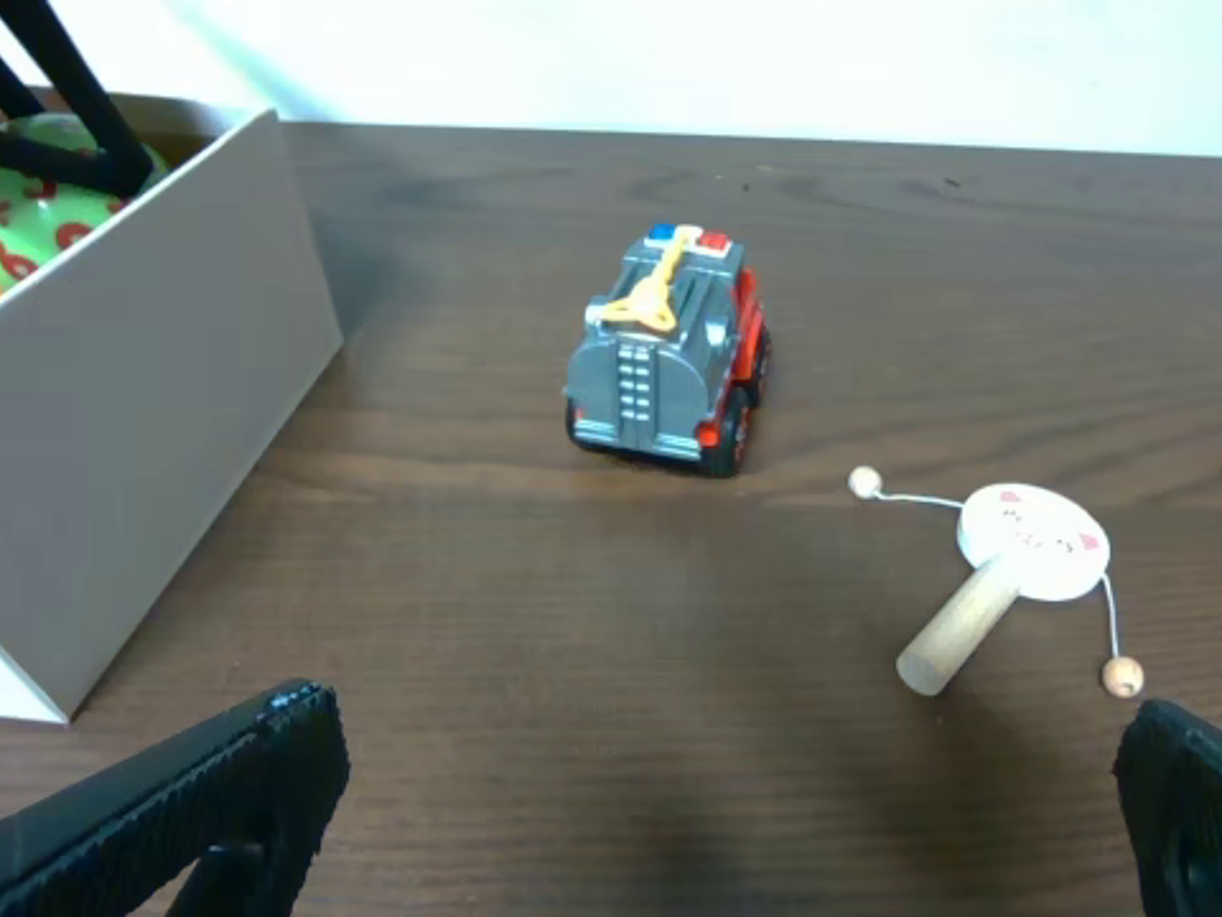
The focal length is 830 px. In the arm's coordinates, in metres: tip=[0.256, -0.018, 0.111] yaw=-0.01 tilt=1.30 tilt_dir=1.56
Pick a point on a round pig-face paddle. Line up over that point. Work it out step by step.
Round pig-face paddle: at (1032, 543)
Where the gripper would land: below the image
Error right in the image ≈ 0.102 m
Error up in the image ≈ 0.140 m
Image right, in the arm's axes = (cos(yaw), sin(yaw)) = (cos(-0.01), sin(-0.01)) = (1.000, -0.010)
Image up, in the arm's axes = (-sin(yaw), cos(yaw)) = (0.010, 1.000)
Move = error right · image right + error up · image up = 0.102 · (1.000, -0.010) + 0.140 · (0.010, 1.000) = (0.103, 0.139) m
Target = tip + move = (0.256, -0.018) + (0.103, 0.139) = (0.359, 0.121) m
Length of the move = √(0.103² + 0.139²) = 0.173 m
Lined up to begin with (within 0.02 m)? 0.173 ≥ 0.02, so no
